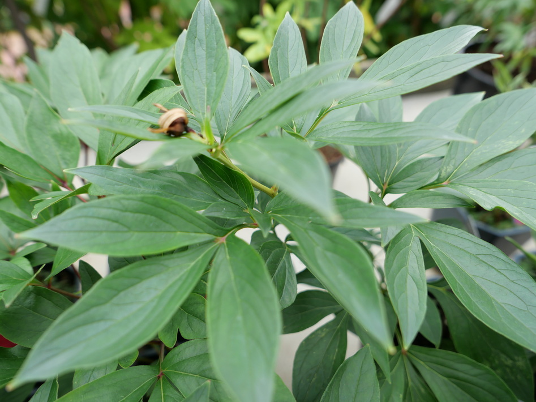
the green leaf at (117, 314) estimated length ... 10.9 cm
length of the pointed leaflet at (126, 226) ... 10.0 cm
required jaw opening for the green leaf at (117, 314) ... 3.4 cm
